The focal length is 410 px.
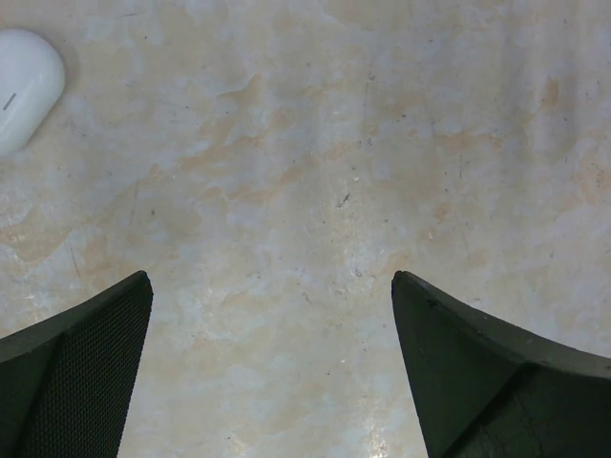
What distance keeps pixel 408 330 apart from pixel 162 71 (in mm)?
191

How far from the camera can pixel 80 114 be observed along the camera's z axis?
0.719 feet

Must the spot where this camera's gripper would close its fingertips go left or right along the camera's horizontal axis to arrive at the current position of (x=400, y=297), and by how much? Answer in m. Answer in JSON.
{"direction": "right", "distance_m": 0.044}

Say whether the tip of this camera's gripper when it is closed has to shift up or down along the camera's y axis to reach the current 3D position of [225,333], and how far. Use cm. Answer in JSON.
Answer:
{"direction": "down", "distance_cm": 5.0}

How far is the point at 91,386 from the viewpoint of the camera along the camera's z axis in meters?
0.096

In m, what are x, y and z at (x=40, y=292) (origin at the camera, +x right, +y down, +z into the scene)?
(-0.157, 0.038, 0.231)

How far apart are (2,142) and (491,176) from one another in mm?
302

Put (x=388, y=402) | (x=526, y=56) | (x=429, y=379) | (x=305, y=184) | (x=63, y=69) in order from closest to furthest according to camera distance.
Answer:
(x=429, y=379)
(x=63, y=69)
(x=305, y=184)
(x=526, y=56)
(x=388, y=402)

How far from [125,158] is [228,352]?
0.460 feet

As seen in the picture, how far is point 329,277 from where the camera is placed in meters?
0.282

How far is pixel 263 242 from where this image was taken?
26.4 cm

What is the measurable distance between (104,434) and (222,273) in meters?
0.158

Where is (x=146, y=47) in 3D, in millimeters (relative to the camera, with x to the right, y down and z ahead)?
(-89, -101, 222)

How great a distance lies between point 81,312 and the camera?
0.327ft

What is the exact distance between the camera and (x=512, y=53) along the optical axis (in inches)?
11.28

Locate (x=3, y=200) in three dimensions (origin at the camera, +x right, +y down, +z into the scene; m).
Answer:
(-0.169, -0.016, 0.216)

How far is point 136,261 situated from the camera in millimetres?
244

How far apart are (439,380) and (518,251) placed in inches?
9.70

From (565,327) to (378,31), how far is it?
0.907 feet

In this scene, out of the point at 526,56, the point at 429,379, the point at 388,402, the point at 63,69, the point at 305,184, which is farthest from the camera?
the point at 388,402

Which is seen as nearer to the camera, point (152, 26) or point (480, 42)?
point (152, 26)

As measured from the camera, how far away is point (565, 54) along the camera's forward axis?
0.298 meters

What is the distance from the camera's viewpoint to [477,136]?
0.292 meters

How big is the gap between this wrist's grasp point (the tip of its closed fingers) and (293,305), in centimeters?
13.4

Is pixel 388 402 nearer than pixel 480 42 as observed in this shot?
No

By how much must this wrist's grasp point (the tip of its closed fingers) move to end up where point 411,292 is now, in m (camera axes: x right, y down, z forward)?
(0.045, 0.000, -0.017)

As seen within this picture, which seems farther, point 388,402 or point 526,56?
point 388,402
